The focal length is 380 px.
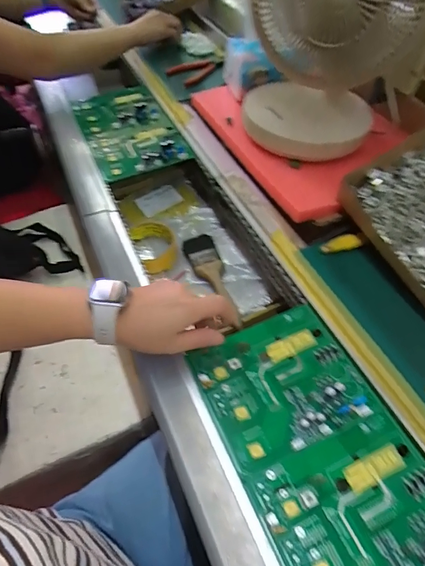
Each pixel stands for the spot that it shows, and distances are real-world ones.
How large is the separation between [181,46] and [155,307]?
746mm

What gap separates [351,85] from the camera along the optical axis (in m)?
0.532

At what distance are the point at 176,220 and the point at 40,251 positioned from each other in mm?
294

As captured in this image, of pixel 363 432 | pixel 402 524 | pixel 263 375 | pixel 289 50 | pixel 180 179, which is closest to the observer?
pixel 402 524

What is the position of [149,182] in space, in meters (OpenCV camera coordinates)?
(-0.116, -0.185, 0.707)

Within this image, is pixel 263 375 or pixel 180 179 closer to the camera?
pixel 263 375

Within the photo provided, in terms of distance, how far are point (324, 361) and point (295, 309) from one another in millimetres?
71

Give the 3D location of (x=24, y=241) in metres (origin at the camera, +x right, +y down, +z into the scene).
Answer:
(-0.375, -0.082, 0.766)

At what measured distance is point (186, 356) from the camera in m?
0.427

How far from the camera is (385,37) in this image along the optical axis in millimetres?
464

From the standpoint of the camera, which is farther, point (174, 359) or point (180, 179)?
point (180, 179)

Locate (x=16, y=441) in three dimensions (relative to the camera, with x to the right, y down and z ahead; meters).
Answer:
(-0.296, 0.241, 0.581)

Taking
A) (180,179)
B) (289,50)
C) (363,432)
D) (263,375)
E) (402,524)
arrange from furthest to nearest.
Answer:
1. (180,179)
2. (289,50)
3. (263,375)
4. (363,432)
5. (402,524)

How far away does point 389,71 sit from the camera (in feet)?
1.703

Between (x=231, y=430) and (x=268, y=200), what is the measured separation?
0.317 m

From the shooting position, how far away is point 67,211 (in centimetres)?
88.4

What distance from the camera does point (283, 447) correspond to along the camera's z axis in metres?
0.362

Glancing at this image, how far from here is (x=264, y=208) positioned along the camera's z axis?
0.548m

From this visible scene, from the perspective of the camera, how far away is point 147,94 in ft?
2.382

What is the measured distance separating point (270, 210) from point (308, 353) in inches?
8.73

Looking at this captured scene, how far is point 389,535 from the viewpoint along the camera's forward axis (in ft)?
1.043

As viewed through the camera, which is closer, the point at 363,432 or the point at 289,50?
the point at 363,432

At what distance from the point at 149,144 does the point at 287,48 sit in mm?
264
